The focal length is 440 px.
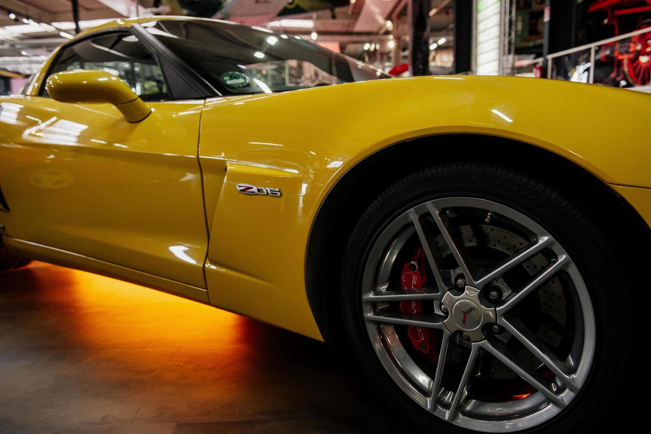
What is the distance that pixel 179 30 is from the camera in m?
1.67

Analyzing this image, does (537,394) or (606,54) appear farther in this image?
(606,54)

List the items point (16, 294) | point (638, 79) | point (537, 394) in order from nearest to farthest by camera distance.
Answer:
point (537, 394) → point (16, 294) → point (638, 79)

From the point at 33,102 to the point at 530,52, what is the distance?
1175 centimetres

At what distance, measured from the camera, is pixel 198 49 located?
1566 millimetres

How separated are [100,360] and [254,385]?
0.57 metres

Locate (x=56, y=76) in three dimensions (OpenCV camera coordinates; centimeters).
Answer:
(-81, -42, 131)

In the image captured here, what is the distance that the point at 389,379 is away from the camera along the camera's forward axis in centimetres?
102

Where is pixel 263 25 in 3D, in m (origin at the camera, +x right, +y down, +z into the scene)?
(-1.65, -5.13, 11.70)

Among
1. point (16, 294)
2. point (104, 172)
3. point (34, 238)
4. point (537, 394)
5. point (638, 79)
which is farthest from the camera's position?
point (638, 79)

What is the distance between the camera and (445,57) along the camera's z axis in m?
20.3

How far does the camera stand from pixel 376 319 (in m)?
1.00

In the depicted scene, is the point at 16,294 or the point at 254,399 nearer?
the point at 254,399

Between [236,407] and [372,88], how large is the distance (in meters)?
0.90

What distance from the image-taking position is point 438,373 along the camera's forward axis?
95 cm

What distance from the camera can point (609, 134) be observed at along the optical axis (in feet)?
2.48

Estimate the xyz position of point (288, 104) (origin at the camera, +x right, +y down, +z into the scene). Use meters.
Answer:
(-0.09, -0.28, 1.09)

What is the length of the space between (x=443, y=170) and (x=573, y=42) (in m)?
6.96

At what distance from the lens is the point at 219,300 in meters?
1.24

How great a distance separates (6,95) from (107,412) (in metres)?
1.66

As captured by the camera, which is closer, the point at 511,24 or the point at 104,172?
the point at 104,172

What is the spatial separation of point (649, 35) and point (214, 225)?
5.25 m

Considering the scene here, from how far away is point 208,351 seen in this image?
1.50m
